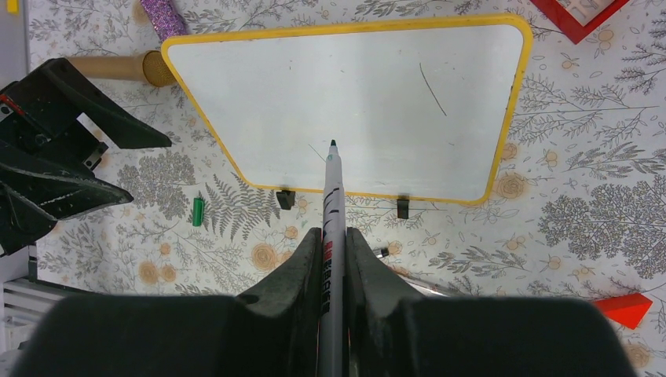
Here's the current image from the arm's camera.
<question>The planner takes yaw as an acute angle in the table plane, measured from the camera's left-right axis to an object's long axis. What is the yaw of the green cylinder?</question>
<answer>86 deg.</answer>
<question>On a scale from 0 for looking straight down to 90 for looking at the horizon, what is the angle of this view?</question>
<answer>18 deg.</answer>
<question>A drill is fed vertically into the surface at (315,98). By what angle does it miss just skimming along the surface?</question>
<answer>40 deg.</answer>
